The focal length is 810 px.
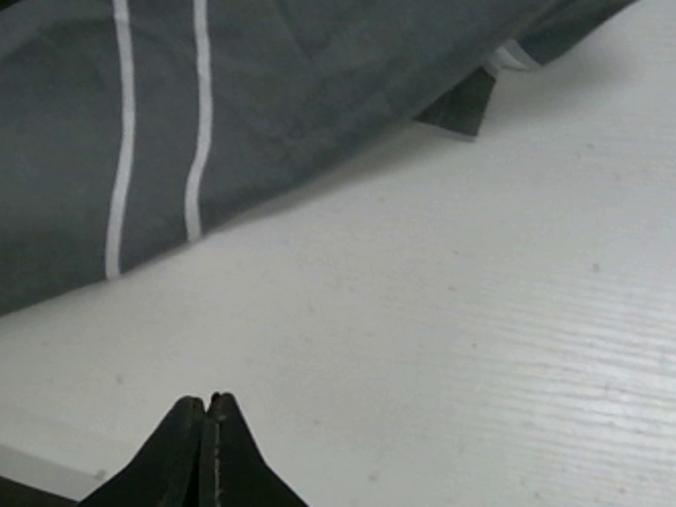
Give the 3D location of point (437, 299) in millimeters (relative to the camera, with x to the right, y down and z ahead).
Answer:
(43, 21, 362)

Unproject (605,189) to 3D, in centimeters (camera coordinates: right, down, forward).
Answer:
(11.5, -2.7, 36.7)

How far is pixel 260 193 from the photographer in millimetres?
389

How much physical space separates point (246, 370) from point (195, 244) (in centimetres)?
7.3

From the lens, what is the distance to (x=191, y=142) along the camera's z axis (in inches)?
15.63

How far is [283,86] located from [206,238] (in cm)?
8.4

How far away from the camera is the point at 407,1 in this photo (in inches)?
13.57

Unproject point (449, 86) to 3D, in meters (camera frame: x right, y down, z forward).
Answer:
(0.047, -0.071, 0.358)

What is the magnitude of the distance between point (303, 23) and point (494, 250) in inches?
5.20

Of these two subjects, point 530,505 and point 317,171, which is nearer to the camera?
point 530,505

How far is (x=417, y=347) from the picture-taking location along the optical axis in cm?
35.5

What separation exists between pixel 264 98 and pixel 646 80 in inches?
6.74

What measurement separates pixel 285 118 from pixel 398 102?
2.14 inches

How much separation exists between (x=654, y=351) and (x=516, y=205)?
85 millimetres

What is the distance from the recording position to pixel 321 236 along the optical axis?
0.387 m

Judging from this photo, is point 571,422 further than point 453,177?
No

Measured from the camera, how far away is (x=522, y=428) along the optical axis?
332 mm

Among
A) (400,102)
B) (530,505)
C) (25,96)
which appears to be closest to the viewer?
(530,505)

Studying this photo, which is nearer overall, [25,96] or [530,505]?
[530,505]

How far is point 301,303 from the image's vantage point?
1.231ft

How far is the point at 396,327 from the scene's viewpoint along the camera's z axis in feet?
1.183

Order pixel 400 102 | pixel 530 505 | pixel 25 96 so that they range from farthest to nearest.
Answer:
pixel 25 96
pixel 400 102
pixel 530 505

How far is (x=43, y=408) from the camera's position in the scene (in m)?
0.382
